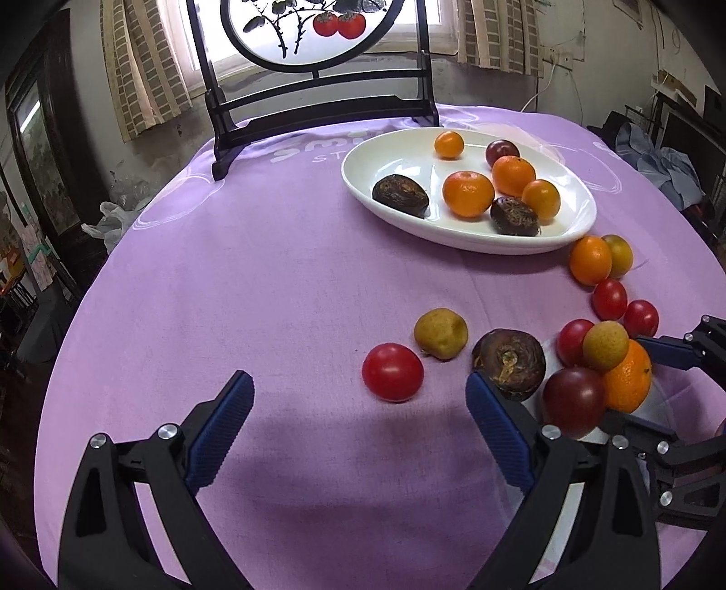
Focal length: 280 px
- Farther one, pixel (475, 304) or the purple tablecloth at (272, 255)?
= purple tablecloth at (272, 255)
- What's the depth to pixel (163, 405), in centimetres? Leave out the unit.
= 13.9
- How much distance lies between pixel (221, 354) and the purple tablecloth at (272, 255), point to point, in centimetres? Leave out the unit.
= 9.2
- From the camera's point of view, is pixel (194, 253) or pixel (342, 327) farther away?
= pixel (194, 253)
- how far away is pixel (409, 316) from the camera in this shot
(in centimetres) Leave out the unit.
= 16.8
